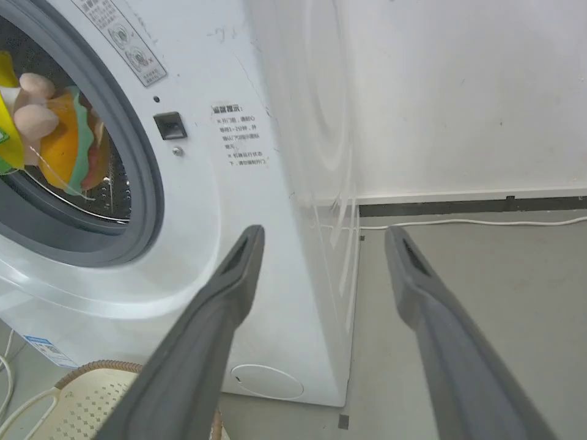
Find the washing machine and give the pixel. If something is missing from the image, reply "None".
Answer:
(215, 183)
